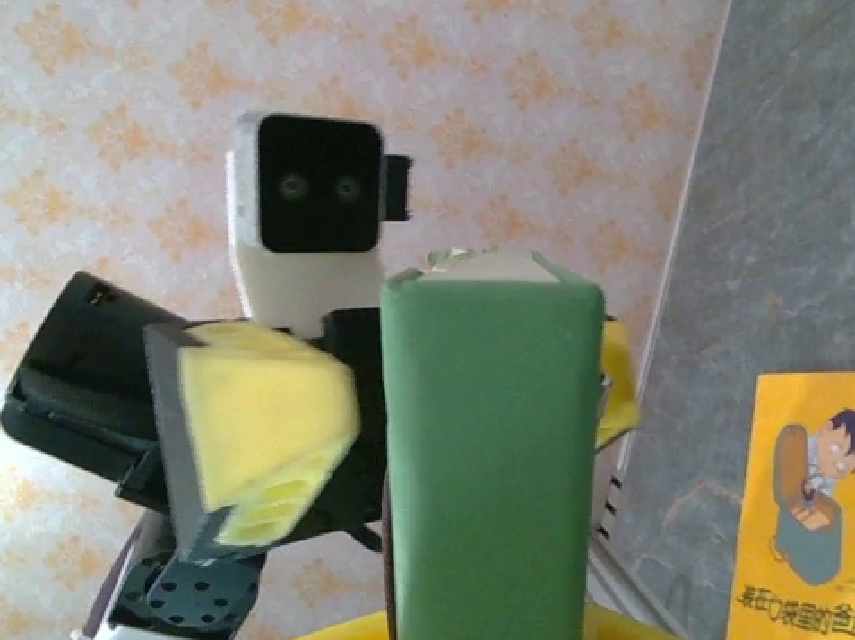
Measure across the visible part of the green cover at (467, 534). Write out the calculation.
Real size ~ 1.6 cm
Edges: (393, 534), (587, 534)
Apparent size = 587 - 393 = 194 px
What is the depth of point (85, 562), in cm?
71.5
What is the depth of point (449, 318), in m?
0.052
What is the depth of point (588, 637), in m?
0.079
